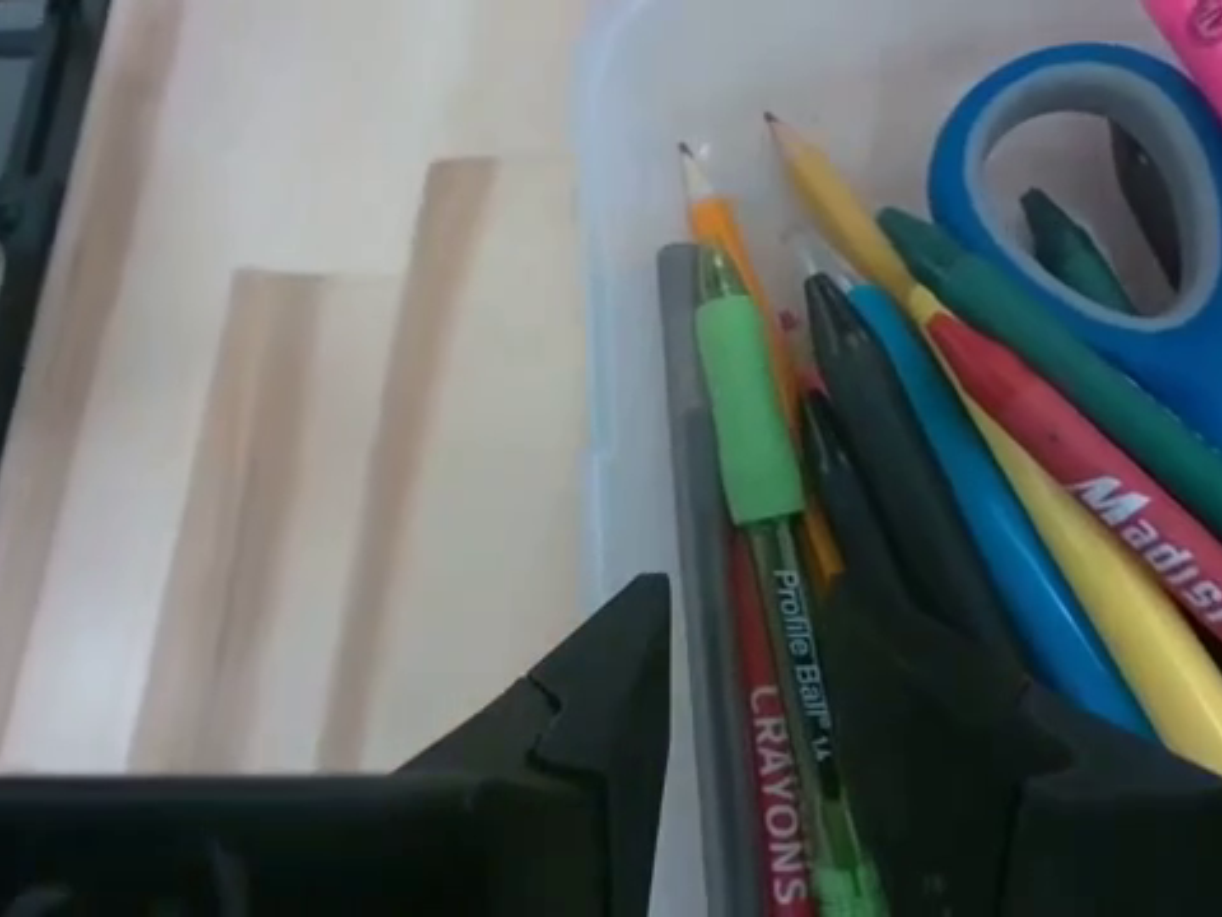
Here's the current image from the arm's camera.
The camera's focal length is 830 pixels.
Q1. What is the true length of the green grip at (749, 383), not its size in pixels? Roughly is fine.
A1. 0.03 m.

